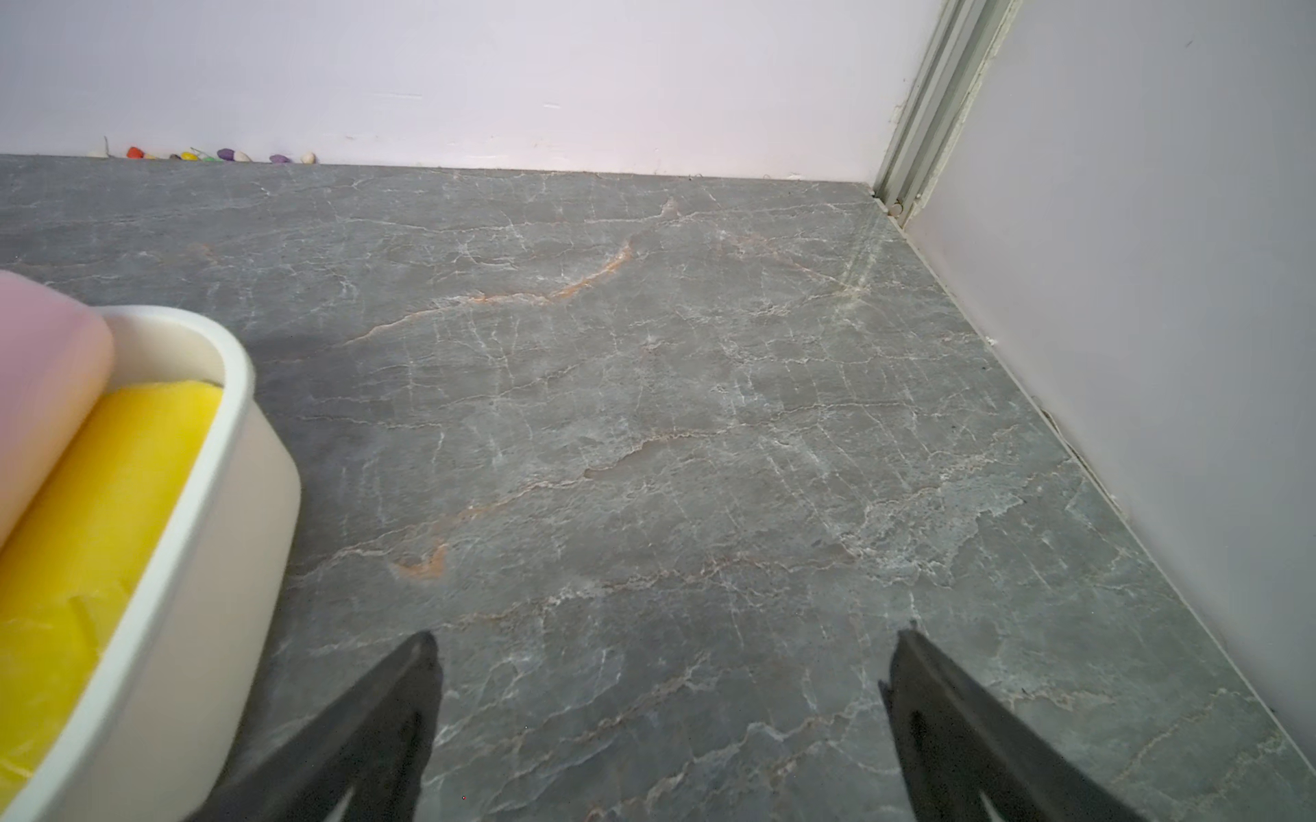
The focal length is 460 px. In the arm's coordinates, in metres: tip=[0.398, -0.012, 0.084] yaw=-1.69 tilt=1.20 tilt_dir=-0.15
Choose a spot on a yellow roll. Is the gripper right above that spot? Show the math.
Yellow roll: at (116, 477)
Spot straight below the gripper: (643, 732)
Offset right in the picture ~ -0.164 m
Offset up in the picture ~ 0.050 m
Picture right, in the arm's axes = (cos(yaw), sin(yaw)) = (cos(-1.69), sin(-1.69)) = (-0.119, -0.993)
Picture up, in the arm's axes = (-sin(yaw), cos(yaw)) = (0.993, -0.119)
Move = offset right * picture right + offset up * picture up = -0.164 * (-0.119, -0.993) + 0.050 * (0.993, -0.119) = (0.069, 0.157) m
New position = tip + move = (0.398, -0.012) + (0.069, 0.157) = (0.467, 0.145) m
Length of the move = sqrt(0.069**2 + 0.157**2) = 0.171 m
Lined up (within 0.02 m)? 0.171 >= 0.02, so no
